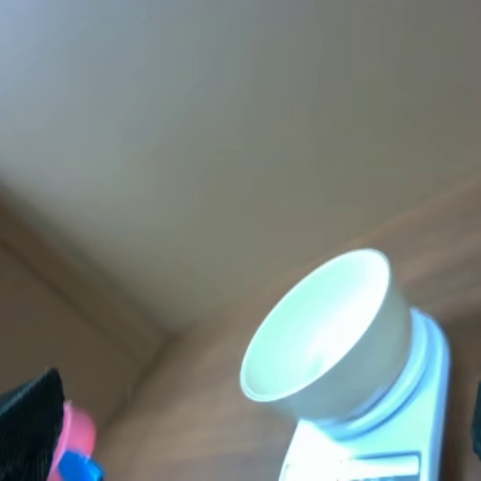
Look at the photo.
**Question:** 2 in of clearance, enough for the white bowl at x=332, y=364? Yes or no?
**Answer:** no

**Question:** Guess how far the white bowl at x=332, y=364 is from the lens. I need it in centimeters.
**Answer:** about 30.6 cm

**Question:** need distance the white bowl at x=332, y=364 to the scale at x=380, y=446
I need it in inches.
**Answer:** about 3.3 in

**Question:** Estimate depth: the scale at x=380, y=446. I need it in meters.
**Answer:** about 0.329 m

